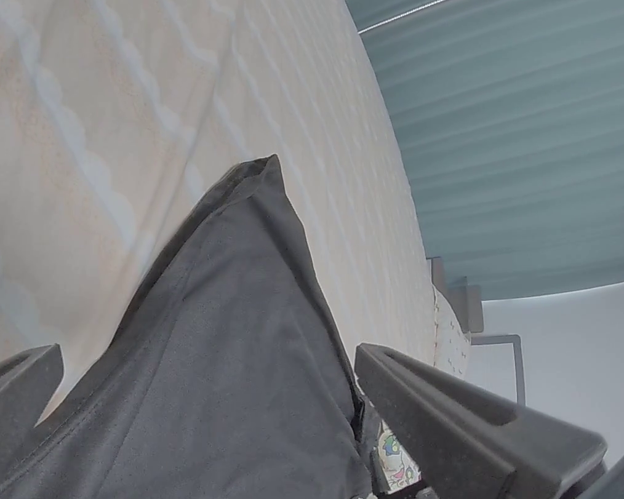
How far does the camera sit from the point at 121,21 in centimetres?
15.9

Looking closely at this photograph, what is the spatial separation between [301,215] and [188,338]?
21.2 centimetres

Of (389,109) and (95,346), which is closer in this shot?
(95,346)

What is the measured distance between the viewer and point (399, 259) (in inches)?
36.29

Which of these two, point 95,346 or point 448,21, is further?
point 448,21

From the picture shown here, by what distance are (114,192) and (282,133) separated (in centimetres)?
23.7

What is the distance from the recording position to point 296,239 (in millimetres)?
303

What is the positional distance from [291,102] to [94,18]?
0.276 m

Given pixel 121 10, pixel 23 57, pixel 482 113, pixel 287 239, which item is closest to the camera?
pixel 23 57

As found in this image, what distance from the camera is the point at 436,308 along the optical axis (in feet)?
5.258

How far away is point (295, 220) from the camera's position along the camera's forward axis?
300 mm

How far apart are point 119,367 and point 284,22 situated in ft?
1.629

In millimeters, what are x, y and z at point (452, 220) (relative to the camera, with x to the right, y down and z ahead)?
(793, -141, 1818)

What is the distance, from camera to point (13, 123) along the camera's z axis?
0.099 m

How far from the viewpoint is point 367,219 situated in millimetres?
643

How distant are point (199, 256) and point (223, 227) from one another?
0.034 metres

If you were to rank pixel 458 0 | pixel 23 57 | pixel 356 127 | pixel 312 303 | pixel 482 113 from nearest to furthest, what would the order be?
pixel 23 57 → pixel 312 303 → pixel 356 127 → pixel 458 0 → pixel 482 113

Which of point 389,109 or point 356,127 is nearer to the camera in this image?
point 356,127

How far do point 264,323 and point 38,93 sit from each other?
24.2cm

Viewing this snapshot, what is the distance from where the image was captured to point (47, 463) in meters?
0.104

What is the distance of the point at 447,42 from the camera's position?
48.78 inches

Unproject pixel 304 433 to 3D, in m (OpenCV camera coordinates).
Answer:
(0.002, 0.203, 0.343)

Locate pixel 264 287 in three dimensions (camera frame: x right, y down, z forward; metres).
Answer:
(-0.041, 0.033, 0.282)
